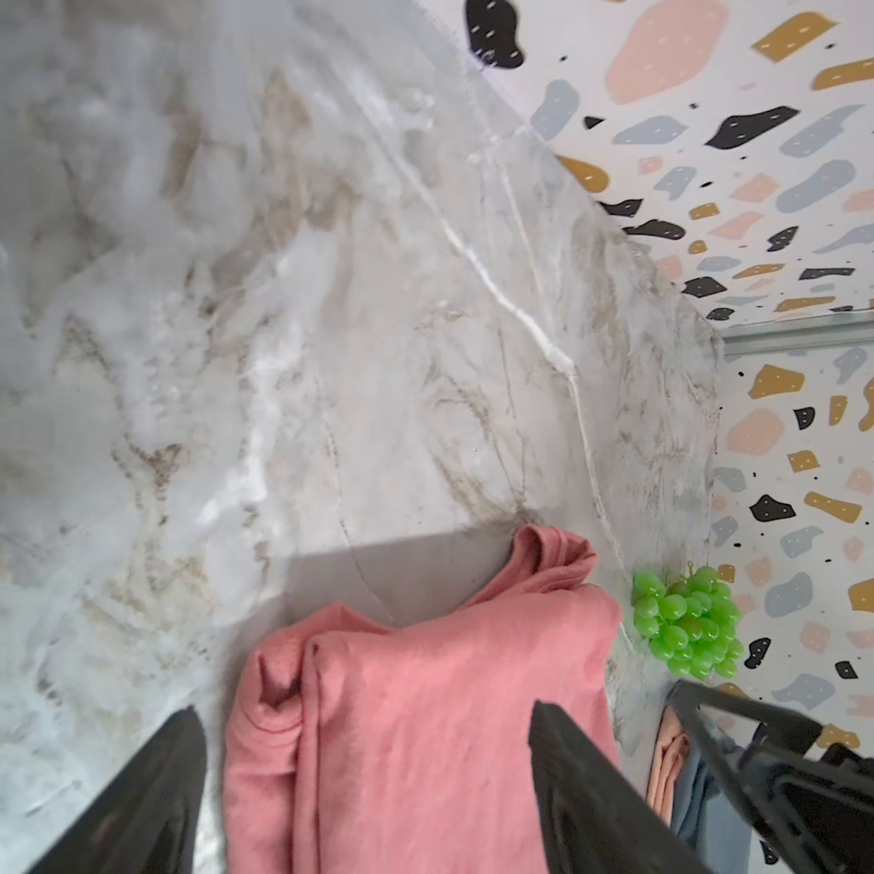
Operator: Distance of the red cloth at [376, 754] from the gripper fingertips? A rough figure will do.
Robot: About 0.09 metres
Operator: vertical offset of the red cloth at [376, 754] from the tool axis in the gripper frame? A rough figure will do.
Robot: 0.07 metres down
